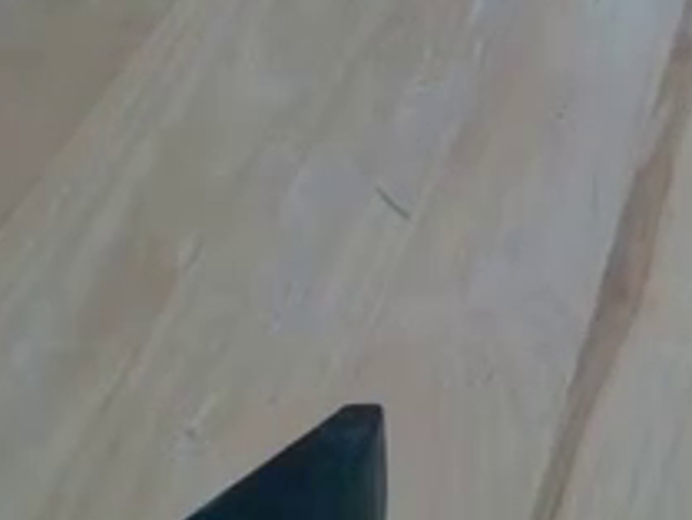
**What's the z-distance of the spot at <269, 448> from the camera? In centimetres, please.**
The spot at <269, 448> sits about 24 centimetres away.

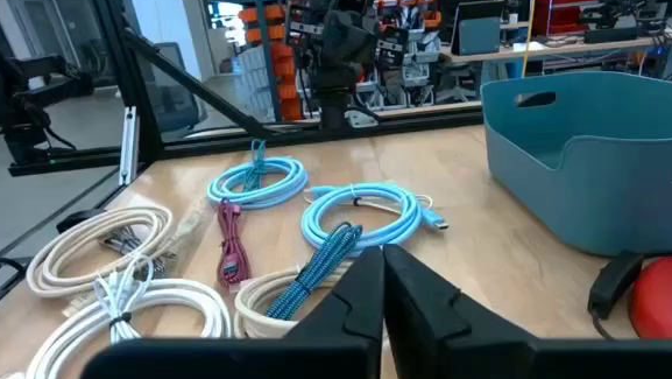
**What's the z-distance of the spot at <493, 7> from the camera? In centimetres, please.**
The spot at <493, 7> sits about 221 centimetres away.

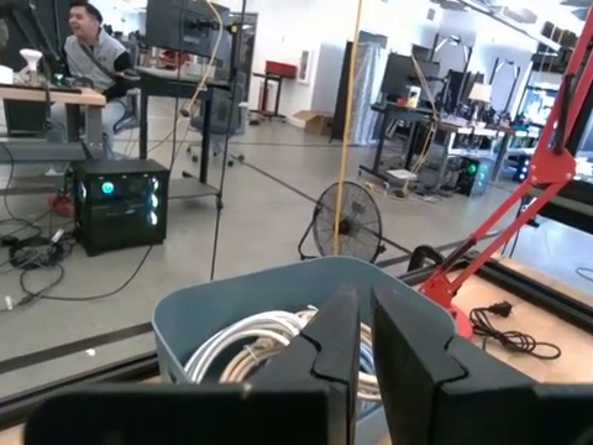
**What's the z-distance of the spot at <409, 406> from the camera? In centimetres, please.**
The spot at <409, 406> sits about 7 centimetres away.

